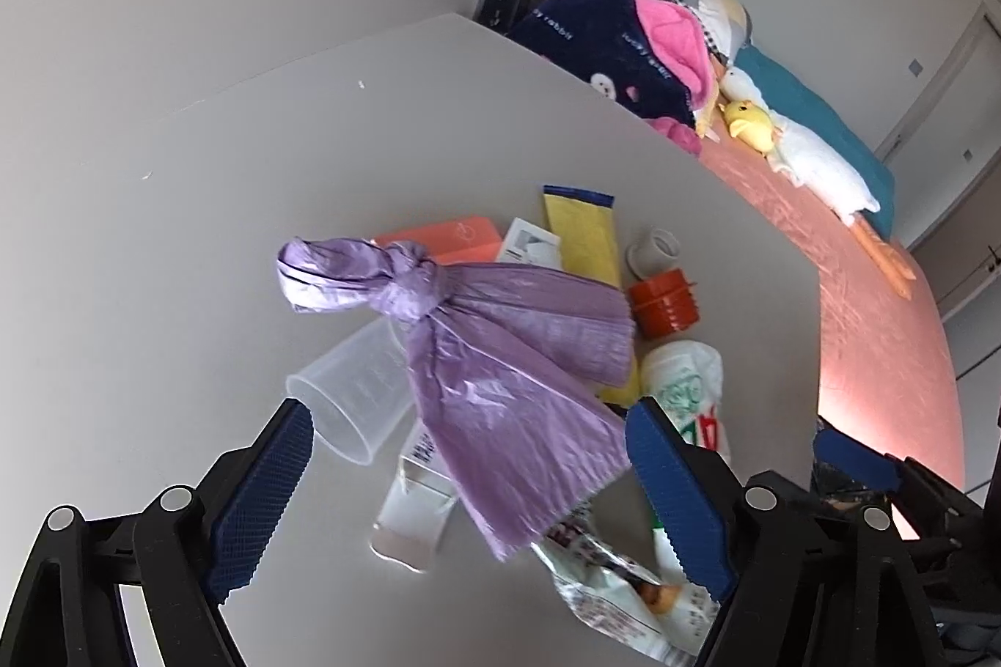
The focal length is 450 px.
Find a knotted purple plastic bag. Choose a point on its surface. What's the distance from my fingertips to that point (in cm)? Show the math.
Where the fingertips would meet: pixel (470, 415), depth ≈ 13.1 cm
Knotted purple plastic bag: pixel (507, 344), depth ≈ 15.9 cm
Forward = object depth - fingertip depth = 15.9 - 13.1 = 2.8 cm
Right of the fingertips ≈ 1.3 cm
Down from the fingertips ≈ -1.8 cm
Distance = sqrt(forward^2 + right^2 + down^2) = sqrt(2.8^2 + 1.3^2 + (-1.8)^2) = 3.6 cm
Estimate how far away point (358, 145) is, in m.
0.268
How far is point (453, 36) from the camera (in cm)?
39.8
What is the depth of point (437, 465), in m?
0.151
